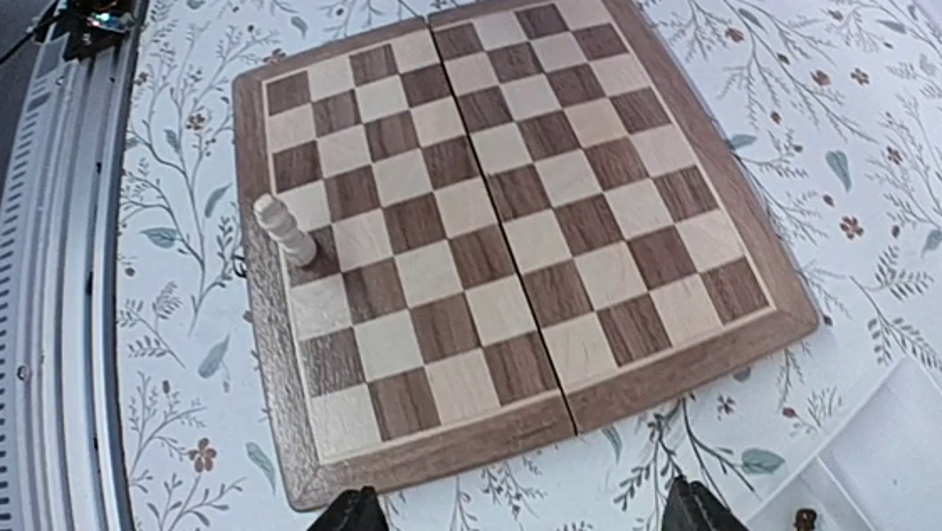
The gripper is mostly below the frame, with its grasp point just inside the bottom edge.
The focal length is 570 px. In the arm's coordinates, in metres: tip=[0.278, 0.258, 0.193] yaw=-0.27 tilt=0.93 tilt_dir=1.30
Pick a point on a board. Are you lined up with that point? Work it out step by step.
Board: at (549, 254)
Where the gripper would land, going straight down: (521, 507)
Offset right in the image ≈ 0.018 m
Offset up in the image ≈ 0.124 m
Image right, in the arm's axes = (cos(yaw), sin(yaw)) = (cos(-0.27), sin(-0.27)) = (0.964, -0.267)
Image up, in the arm's axes = (-sin(yaw), cos(yaw)) = (0.267, 0.964)
Move = offset right × image right + offset up × image up = 0.018 × (0.964, -0.267) + 0.124 × (0.267, 0.964) = (0.050, 0.115) m
New position = tip + move = (0.278, 0.258) + (0.050, 0.115) = (0.328, 0.373) m
Length of the move = √(0.050² + 0.115²) = 0.125 m
Lined up (within 0.02 m)? 0.125 ≥ 0.02, so no
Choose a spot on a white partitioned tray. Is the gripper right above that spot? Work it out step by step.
White partitioned tray: at (900, 486)
Where the gripper would land, going straight down: (521, 507)
Offset right in the image ≈ 0.212 m
Offset up in the image ≈ -0.017 m, ignoring height (the point only appears above the landing spot because of the viewpoint)
Image right, in the arm's axes = (cos(yaw), sin(yaw)) = (cos(-0.27), sin(-0.27)) = (0.964, -0.267)
Image up, in the arm's axes = (-sin(yaw), cos(yaw)) = (0.267, 0.964)
Move = offset right × image right + offset up × image up = 0.212 × (0.964, -0.267) + (-0.017) × (0.267, 0.964) = (0.200, -0.073) m
New position = tip + move = (0.278, 0.258) + (0.200, -0.073) = (0.478, 0.185) m
Length of the move = √(0.200² + (-0.073)²) = 0.213 m
Lined up (within 0.02 m)? 0.213 ≥ 0.02, so no
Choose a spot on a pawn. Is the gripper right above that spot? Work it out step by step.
Pawn: at (272, 215)
Where the gripper would land, going straight down: (521, 507)
Offset right in the image ≈ -0.114 m
Offset up in the image ≈ 0.125 m
Image right, in the arm's axes = (cos(yaw), sin(yaw)) = (cos(-0.27), sin(-0.27)) = (0.964, -0.267)
Image up, in the arm's axes = (-sin(yaw), cos(yaw)) = (0.267, 0.964)
Move = offset right × image right + offset up × image up = -0.114 × (0.964, -0.267) + 0.125 × (0.267, 0.964) = (-0.077, 0.151) m
New position = tip + move = (0.278, 0.258) + (-0.077, 0.151) = (0.201, 0.409) m
Length of the move = √((-0.077)² + 0.151²) = 0.169 m
Lined up (within 0.02 m)? 0.169 ≥ 0.02, so no
